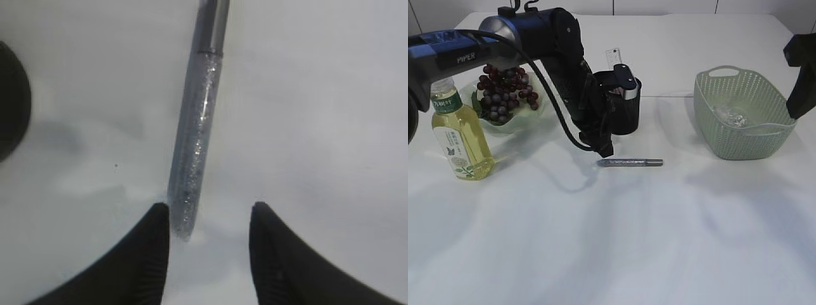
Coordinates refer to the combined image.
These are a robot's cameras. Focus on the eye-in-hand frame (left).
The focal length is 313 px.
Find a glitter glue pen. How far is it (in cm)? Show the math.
Location: (194, 152)
Endpoints: (180, 116), (212, 121)
Span in pixels = √((212 − 180)² + (121 − 116)²) = 32 px
Actual span ≈ 1.8 cm
Depth = focal length × actual span ÷ span in pixels = 313 × 1.8 ÷ 32 = 17.6 cm
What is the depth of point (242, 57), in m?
0.173
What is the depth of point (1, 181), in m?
0.173
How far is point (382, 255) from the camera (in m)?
0.178
